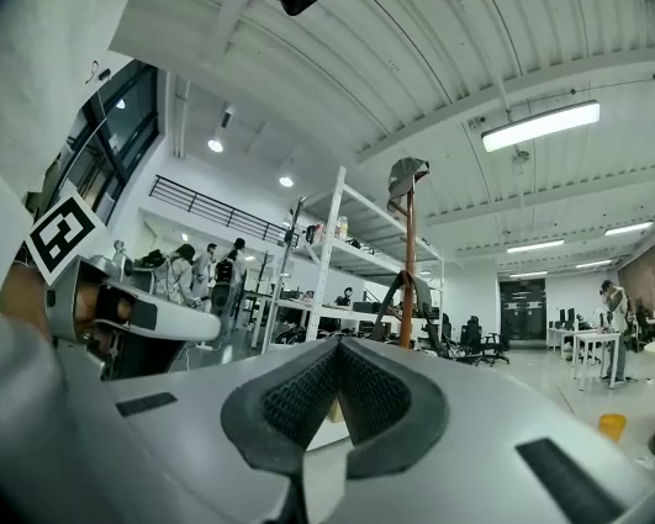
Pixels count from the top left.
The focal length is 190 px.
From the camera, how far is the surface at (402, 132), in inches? Close to 61.5 inches.
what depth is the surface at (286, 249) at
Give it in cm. Close to 152.6 centimeters.
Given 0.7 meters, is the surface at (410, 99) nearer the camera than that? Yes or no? No.
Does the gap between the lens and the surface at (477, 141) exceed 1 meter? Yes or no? Yes.
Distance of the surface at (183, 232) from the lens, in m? I'd estimate 5.090 meters.
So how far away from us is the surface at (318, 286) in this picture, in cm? The surface at (318, 286) sits about 102.9 centimeters away.
